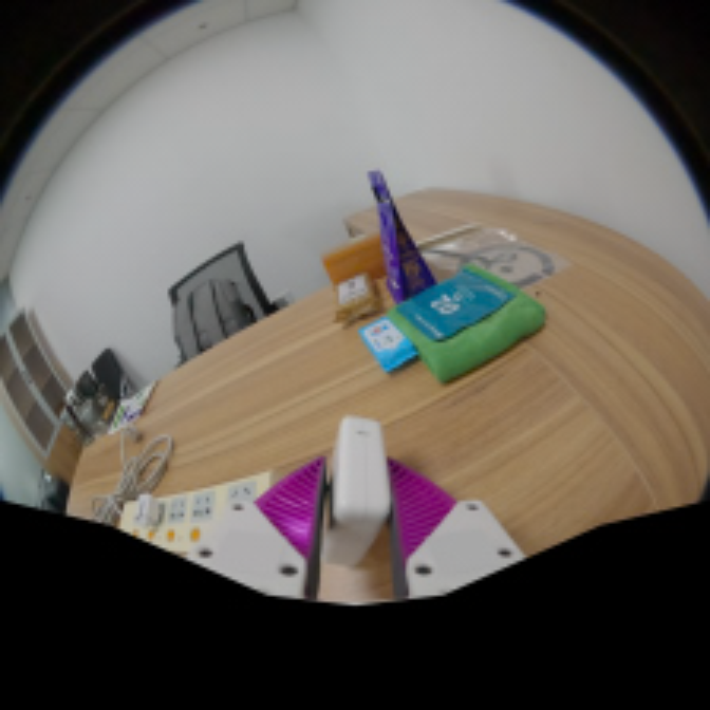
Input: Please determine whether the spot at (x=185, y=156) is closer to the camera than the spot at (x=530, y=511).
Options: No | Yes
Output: No
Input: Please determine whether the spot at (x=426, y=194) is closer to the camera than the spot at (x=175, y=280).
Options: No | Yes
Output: Yes
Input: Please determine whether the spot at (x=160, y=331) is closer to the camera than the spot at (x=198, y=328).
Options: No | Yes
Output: No
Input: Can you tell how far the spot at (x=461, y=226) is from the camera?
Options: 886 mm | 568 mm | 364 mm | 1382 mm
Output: 568 mm
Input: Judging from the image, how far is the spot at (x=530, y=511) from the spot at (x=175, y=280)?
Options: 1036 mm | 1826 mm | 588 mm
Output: 1826 mm
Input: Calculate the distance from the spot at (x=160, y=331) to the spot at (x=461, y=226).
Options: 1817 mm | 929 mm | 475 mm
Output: 1817 mm
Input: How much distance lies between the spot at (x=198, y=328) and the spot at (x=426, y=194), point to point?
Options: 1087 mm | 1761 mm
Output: 1087 mm
